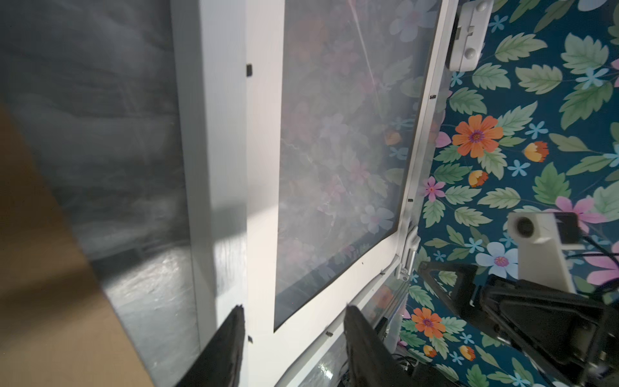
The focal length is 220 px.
[INFO] how much farther point (179,360) is than point (230,38): 0.04m.
[INFO] how much farther point (498,371) is than point (48,53): 0.49m.
[INFO] farther of point (64,292) and point (215,306): Point (215,306).
[INFO] viewer distance to point (538,56): 0.41m.
[INFO] dist point (179,360) to point (230,38): 0.16m.
[INFO] Euclidean point (538,56)–point (498,371): 0.69m.
[INFO] measured distance point (48,53) to point (64,292): 0.08m.
